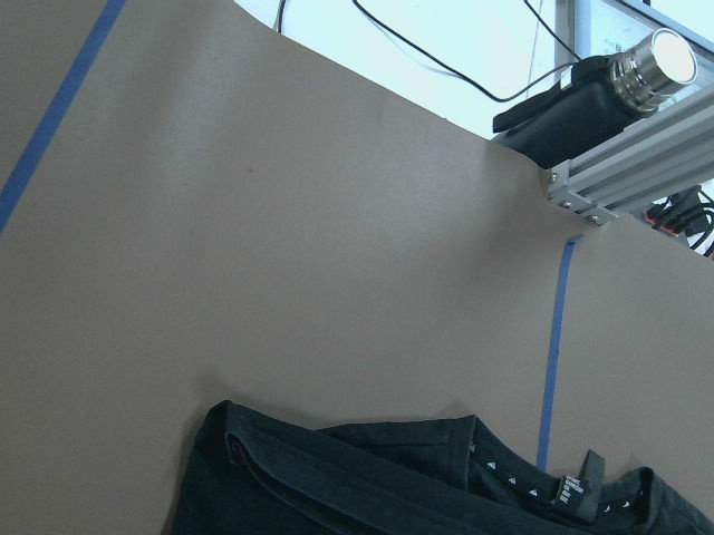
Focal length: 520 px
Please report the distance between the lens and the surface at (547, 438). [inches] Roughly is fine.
Maybe 16 inches.
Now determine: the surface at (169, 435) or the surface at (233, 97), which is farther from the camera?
The surface at (233, 97) is more distant.
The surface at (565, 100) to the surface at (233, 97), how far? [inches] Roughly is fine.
Straight line: 11 inches.
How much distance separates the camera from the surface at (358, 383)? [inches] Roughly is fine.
It's 14 inches away.
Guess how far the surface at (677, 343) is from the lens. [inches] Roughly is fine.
It's roughly 19 inches from the lens.
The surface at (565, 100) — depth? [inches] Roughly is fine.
About 17 inches.
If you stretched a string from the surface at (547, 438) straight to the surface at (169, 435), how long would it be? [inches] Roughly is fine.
Roughly 11 inches in a straight line.
